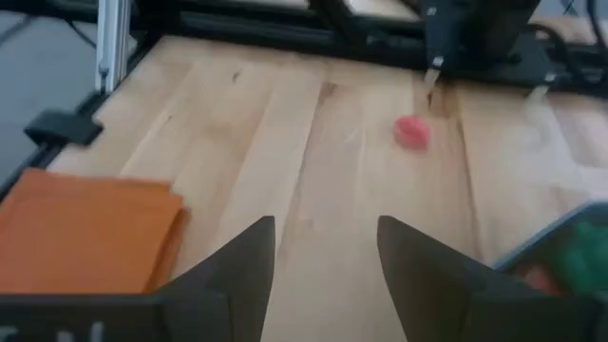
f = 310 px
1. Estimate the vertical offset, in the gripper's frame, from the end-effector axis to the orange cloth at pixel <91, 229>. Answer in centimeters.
down: 4.6 cm
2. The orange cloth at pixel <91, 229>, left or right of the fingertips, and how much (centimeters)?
left: 14.4 cm
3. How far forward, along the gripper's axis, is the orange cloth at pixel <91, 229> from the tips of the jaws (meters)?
0.073 m
